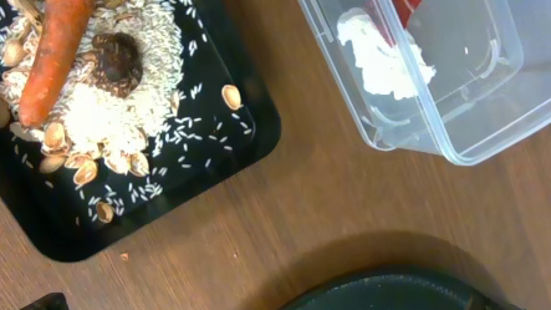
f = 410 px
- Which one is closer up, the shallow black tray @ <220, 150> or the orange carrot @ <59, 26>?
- Going with the orange carrot.
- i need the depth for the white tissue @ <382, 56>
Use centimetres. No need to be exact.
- I'd estimate 34 cm.
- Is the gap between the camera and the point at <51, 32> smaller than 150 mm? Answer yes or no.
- No.
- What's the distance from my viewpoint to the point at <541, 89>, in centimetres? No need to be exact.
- It's 33 cm away.
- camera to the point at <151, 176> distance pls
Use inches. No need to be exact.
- Its depth is about 12 in.
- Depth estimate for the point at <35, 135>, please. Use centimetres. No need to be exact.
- Somewhere near 28 cm.
